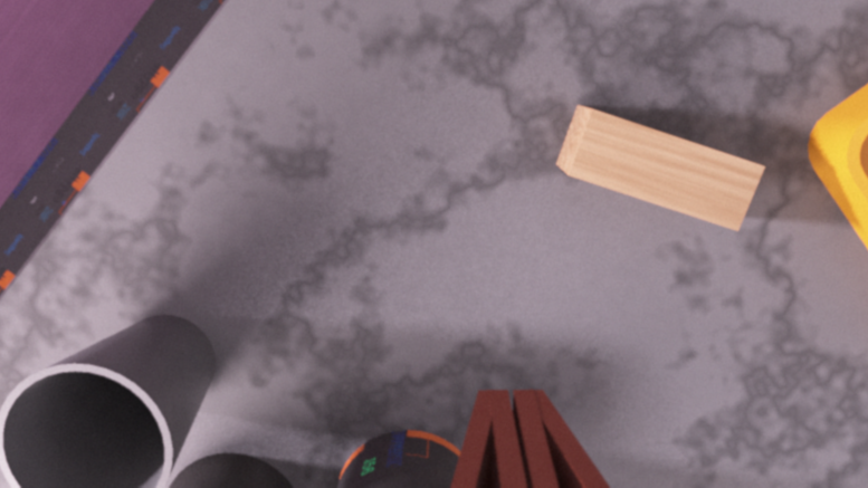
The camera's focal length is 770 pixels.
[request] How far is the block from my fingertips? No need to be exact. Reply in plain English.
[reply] Estimated at 25cm.
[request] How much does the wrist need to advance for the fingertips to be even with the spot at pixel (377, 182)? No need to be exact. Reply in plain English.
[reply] Approx. 27cm.
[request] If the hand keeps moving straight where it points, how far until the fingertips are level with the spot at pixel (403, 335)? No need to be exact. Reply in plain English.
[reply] About 26cm.
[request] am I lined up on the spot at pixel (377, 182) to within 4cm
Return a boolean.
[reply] false
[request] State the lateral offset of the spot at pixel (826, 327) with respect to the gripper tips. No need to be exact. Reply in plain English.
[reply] Maybe 19cm to the right.
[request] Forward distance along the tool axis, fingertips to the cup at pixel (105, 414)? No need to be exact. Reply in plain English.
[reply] 22cm from the fingertips.
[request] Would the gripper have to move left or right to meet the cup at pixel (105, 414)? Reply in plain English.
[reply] Confirmed: left.
